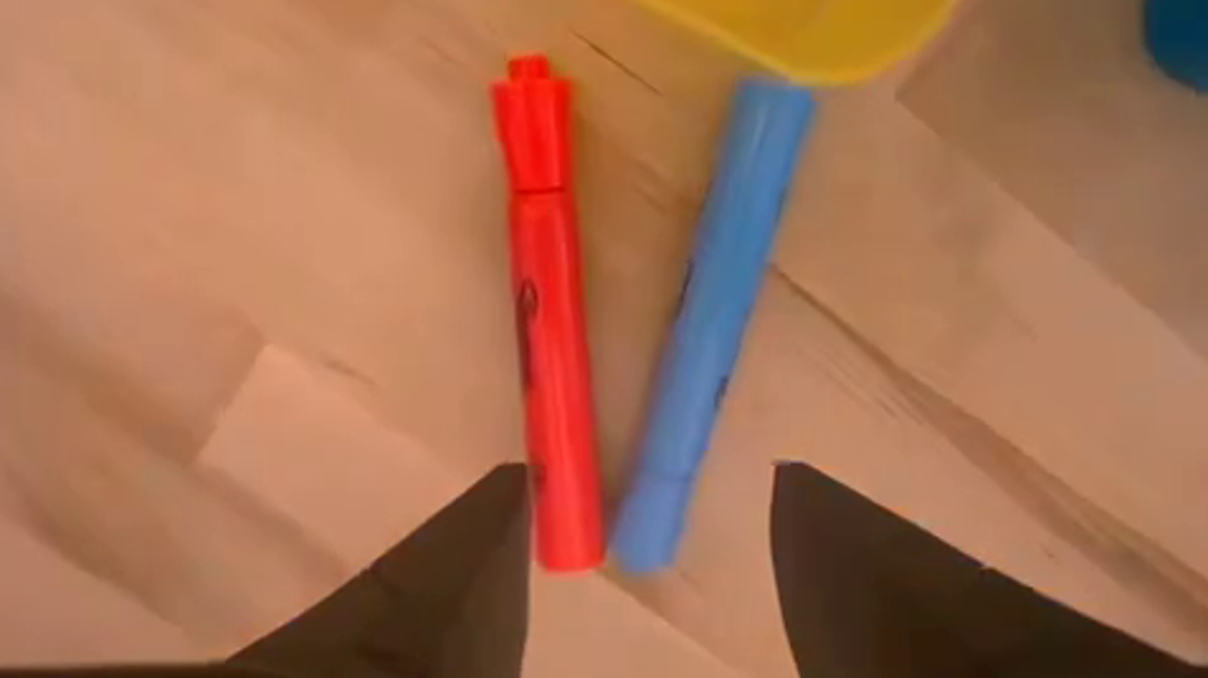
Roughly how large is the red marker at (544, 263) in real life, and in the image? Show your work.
Physical size ≈ 12.3 cm
Edge pixels: (528, 59), (569, 571)
Apparent size = sqrt((569 - 528)^2 + (571 - 59)^2) = 514 px
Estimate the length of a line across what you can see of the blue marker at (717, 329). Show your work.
Physical size ≈ 1.5 cm
Edge pixels: (677, 317), (740, 336)
Apparent size = sqrt((740 - 677)^2 + (336 - 317)^2) = 66 px
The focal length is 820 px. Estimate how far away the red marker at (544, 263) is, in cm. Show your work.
Depth = focal length * physical size / apparent size = 820 * 12.3 / 514 = 19.6 cm
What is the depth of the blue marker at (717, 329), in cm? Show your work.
Depth = focal length * physical size / apparent size = 820 * 1.5 / 66 = 18.6 cm
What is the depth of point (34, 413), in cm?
22.4
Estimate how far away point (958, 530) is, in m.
0.216
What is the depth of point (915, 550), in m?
0.079
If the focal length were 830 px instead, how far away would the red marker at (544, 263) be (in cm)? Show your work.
Depth = focal length * physical size / apparent size = 830 * 12.3 / 514 = 19.9 cm
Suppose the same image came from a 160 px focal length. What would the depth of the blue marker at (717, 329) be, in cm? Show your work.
Depth = focal length * physical size / apparent size = 160 * 1.5 / 66 = 3.6 cm
